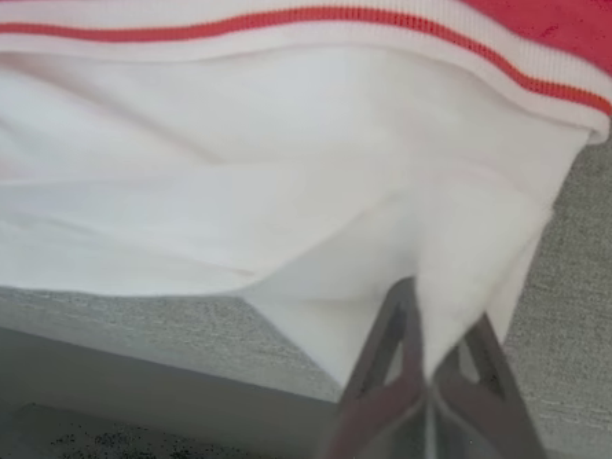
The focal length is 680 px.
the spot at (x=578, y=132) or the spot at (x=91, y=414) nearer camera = The spot at (x=578, y=132).
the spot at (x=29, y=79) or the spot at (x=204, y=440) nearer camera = The spot at (x=29, y=79).
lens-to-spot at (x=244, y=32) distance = 159 mm.
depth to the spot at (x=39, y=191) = 160 mm.
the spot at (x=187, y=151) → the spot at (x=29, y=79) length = 41 mm.
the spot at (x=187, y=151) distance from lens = 157 mm.
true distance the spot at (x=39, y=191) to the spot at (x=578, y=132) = 119 mm.
